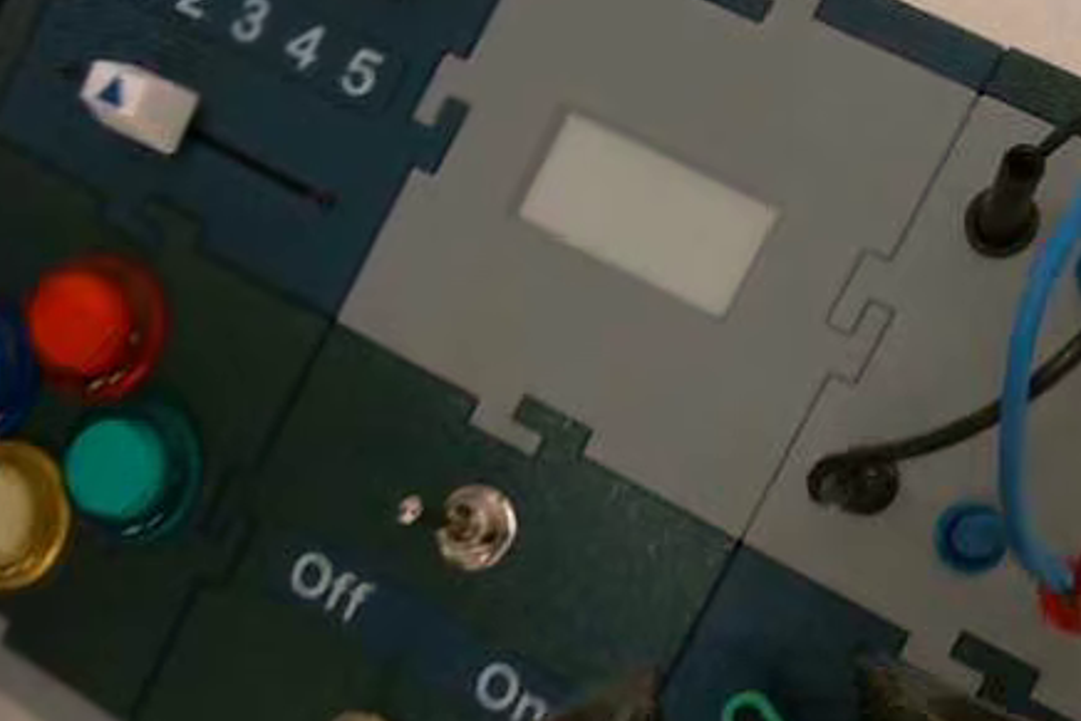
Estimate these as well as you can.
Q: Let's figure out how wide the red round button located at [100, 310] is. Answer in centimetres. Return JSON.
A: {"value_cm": 2.8}
